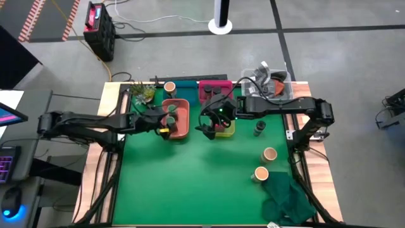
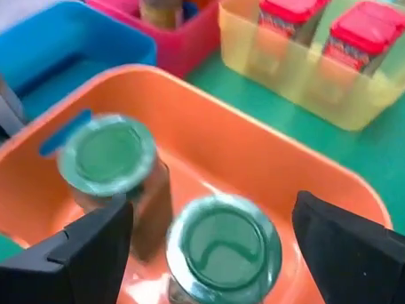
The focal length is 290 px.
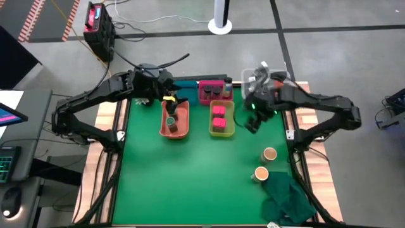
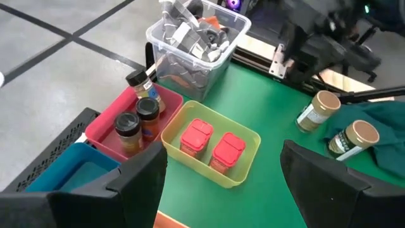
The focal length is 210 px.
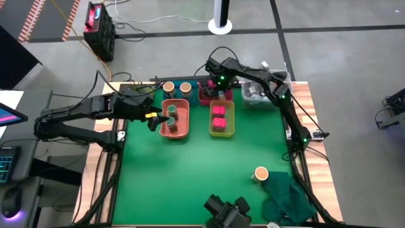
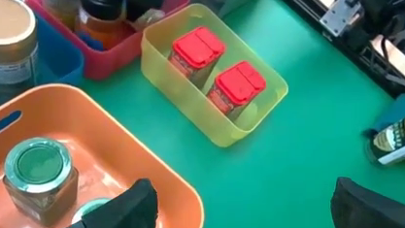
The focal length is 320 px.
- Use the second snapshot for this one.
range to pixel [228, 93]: 31.2 centimeters
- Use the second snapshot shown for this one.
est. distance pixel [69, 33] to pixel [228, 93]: 18.0 centimeters
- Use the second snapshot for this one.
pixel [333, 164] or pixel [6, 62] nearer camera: pixel [333, 164]
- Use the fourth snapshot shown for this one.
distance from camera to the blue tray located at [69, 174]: 38.7 centimeters
